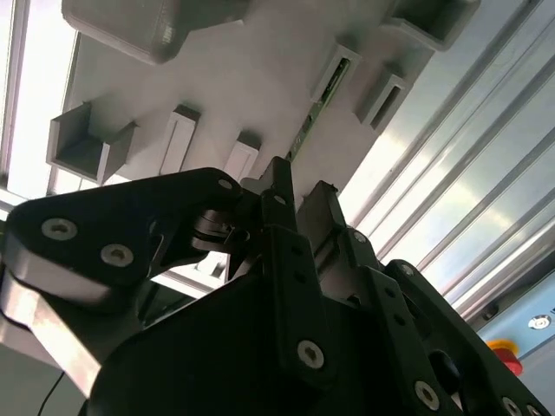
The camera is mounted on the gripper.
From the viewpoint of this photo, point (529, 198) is 27.0 centimetres away.
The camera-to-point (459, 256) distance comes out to 30.3 centimetres.
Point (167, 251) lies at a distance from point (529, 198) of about 28.9 centimetres.
